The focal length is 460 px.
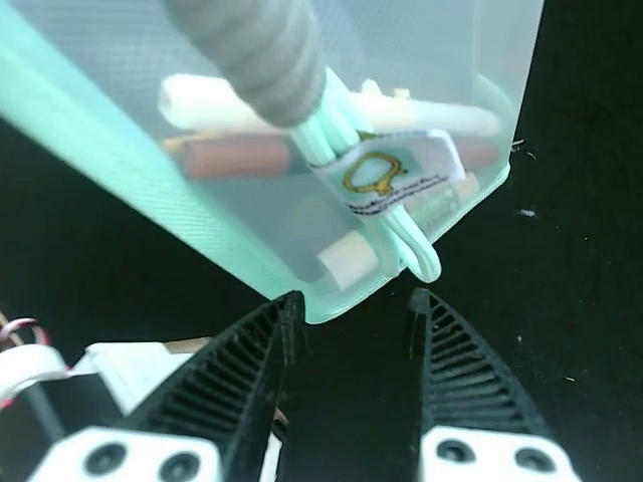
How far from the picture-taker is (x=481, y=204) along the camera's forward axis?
243mm

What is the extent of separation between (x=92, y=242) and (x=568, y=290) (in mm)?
309

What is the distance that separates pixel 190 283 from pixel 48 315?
120mm

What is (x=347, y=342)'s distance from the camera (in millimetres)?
250

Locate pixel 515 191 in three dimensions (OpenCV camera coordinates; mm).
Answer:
(103, -23, 238)

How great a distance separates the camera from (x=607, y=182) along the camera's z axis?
0.735 feet

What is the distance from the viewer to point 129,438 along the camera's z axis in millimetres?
76

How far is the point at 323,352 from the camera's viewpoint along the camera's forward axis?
0.253 metres

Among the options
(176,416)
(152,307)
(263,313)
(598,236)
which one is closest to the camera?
(176,416)

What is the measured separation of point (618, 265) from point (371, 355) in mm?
126

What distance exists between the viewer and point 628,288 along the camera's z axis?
0.688 ft

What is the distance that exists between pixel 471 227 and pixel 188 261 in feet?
0.588

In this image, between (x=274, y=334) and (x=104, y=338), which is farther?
(x=104, y=338)

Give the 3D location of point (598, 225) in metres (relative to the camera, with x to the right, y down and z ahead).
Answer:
(0.135, -0.005, 0.221)

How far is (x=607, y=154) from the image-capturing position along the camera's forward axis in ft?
0.745

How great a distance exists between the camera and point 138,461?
0.071 m

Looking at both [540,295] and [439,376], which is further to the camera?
[540,295]

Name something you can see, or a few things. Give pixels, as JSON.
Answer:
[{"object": "reddish pencil", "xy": [236, 155]}, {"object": "grey ribbed grip", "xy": [256, 41]}, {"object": "white pen", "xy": [206, 102]}, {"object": "paper label", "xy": [387, 171]}]
